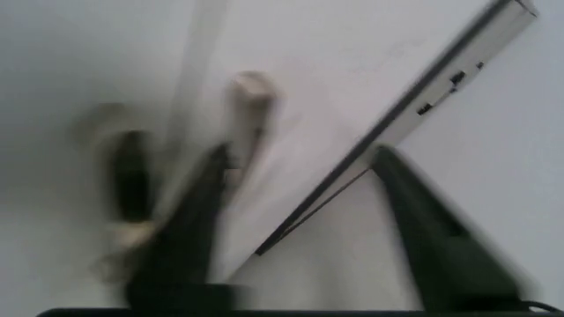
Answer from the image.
> Compute the depth of the spot at pixel (521,51) in camera coordinates.
From the viewpoint of this photo, the spot at pixel (521,51) is 28.7 in away.
> How far does the camera sit from the spot at pixel (305,239)?
Looking through the camera, the spot at pixel (305,239) is about 33.4 in away.
> What distance separates the spot at pixel (507,98) from the spot at pixel (550,75)?
From the spot at pixel (507,98) to the spot at pixel (550,75) it is 3.9 in.
> Does the spot at pixel (515,61) fall at a range of less than 12 in from the camera? Answer yes or no.
No
